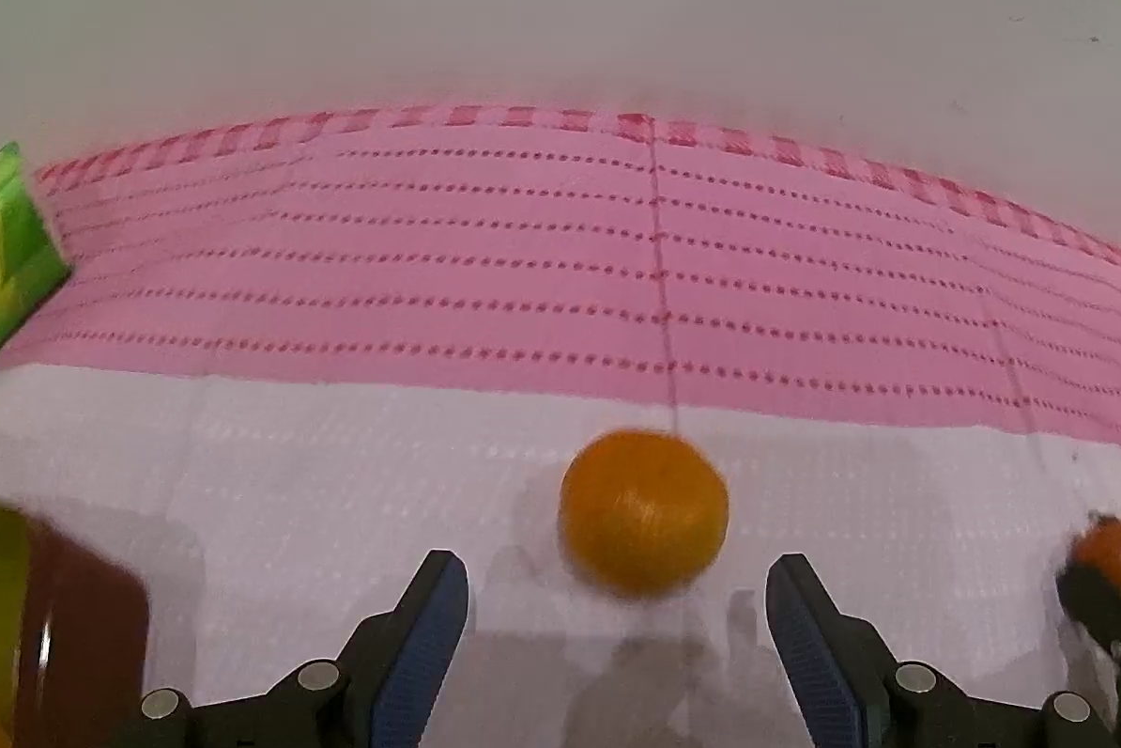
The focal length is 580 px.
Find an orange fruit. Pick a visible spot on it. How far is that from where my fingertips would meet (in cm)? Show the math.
Where the fingertips would meet: at (611, 556), depth ~ 13.1 cm
Orange fruit: at (645, 508), depth ~ 12.2 cm
Ahead = object depth - fingertip depth = 12.2 - 13.1 = -0.9 cm
Right of the fingertips ~ 0.7 cm
Down from the fingertips ~ -1.3 cm
Total distance = sqrt(ahead**2 + right**2 + down**2) = sqrt((-0.9)**2 + 0.7**2 + (-1.3)**2) = 1.7 cm
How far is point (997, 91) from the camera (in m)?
0.213
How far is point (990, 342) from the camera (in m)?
0.203
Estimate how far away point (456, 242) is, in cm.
19.8
